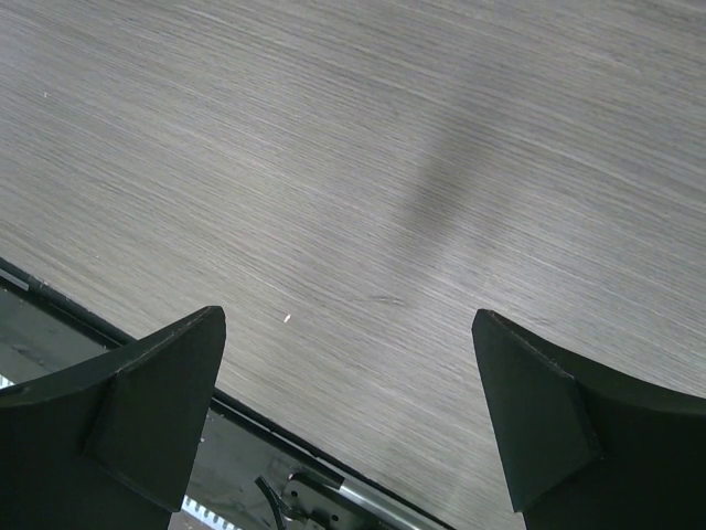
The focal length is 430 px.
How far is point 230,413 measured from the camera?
0.386 m

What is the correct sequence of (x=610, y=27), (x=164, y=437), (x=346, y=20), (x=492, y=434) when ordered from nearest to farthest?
(x=164, y=437) < (x=610, y=27) < (x=346, y=20) < (x=492, y=434)

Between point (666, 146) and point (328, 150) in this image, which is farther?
point (328, 150)

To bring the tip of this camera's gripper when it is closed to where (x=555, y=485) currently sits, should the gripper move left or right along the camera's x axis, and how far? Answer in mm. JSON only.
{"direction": "right", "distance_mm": 44}

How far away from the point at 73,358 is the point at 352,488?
0.303 metres

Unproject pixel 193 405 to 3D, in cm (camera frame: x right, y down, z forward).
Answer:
(-4.6, 4.0, 12.2)

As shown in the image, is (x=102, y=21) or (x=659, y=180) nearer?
(x=659, y=180)

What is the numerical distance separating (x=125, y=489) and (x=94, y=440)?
1.8 centimetres

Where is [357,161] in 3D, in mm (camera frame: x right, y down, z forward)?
(2, -71, 298)

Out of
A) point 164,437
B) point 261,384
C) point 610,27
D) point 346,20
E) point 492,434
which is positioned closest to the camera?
point 164,437

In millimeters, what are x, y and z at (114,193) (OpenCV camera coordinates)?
(-206, -61, 368)

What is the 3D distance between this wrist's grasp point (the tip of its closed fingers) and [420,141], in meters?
0.172

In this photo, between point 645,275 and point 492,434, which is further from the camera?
point 492,434

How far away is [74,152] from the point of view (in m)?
0.370

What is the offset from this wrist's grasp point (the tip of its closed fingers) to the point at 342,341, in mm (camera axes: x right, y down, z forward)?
(-7, 41, 184)

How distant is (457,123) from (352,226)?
0.099 m

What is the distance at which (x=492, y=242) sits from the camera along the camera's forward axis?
0.931 ft

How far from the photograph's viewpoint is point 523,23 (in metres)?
0.250

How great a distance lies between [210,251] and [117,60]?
0.166m

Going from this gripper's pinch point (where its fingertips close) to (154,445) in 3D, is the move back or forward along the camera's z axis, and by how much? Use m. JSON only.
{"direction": "back", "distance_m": 0.051}

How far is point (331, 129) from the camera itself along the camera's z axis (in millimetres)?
298

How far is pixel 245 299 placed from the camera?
35.2 centimetres

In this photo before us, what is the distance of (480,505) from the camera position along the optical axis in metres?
0.331

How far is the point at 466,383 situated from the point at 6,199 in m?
0.449

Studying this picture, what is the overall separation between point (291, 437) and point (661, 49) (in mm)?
373

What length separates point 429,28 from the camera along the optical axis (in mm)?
266

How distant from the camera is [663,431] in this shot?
5.8 centimetres
